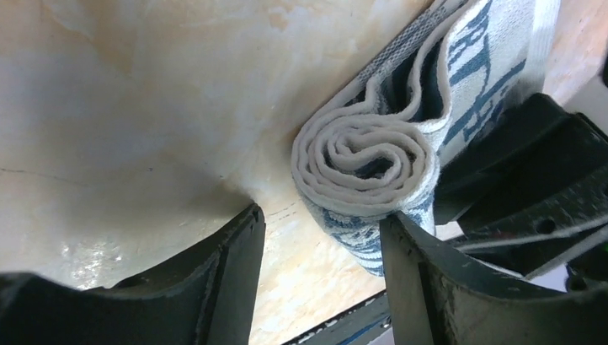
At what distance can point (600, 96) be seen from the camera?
0.195 metres

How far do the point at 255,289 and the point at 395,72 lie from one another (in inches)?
3.82

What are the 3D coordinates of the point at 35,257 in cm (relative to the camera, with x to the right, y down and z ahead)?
(-7.2, 2.3, 10.1)

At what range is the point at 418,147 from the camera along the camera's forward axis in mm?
127

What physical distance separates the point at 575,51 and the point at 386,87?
0.308 metres

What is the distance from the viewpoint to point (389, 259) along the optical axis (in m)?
0.126

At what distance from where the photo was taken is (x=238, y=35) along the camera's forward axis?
99 millimetres

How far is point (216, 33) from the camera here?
9.4cm

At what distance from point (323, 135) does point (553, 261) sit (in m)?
0.147

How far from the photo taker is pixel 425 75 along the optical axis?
0.139m

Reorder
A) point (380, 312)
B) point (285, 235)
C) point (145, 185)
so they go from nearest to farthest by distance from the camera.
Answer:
point (145, 185) < point (285, 235) < point (380, 312)

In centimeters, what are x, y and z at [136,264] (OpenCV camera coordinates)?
(-5.7, 3.1, 12.7)

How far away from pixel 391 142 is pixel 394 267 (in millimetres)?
44

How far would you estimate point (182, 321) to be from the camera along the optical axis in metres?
0.063

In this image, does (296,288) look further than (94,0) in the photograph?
Yes

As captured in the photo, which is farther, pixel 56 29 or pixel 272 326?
pixel 272 326

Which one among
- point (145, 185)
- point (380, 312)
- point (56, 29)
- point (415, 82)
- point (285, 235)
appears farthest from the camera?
point (380, 312)

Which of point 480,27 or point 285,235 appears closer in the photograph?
point 480,27

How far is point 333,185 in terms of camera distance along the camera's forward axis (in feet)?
0.426

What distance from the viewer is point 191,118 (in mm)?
105

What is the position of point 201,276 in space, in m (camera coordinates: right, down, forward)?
(-0.022, 0.022, 0.079)

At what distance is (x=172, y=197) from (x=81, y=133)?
0.120 feet

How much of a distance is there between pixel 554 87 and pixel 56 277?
0.429 meters
